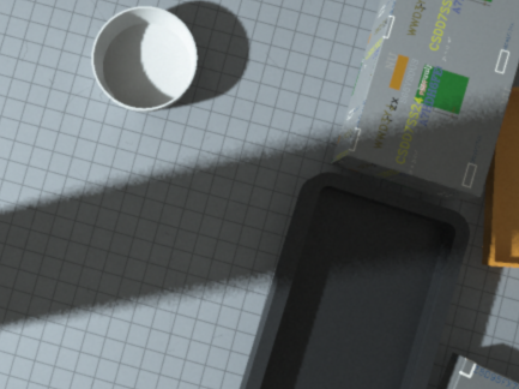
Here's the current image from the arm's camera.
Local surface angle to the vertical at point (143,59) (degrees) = 90 deg
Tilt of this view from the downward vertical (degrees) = 6 deg
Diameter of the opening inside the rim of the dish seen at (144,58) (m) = 0.06 meters
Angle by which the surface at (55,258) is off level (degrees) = 0 deg
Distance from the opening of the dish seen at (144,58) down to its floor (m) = 0.02 meters
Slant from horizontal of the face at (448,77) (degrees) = 0 deg
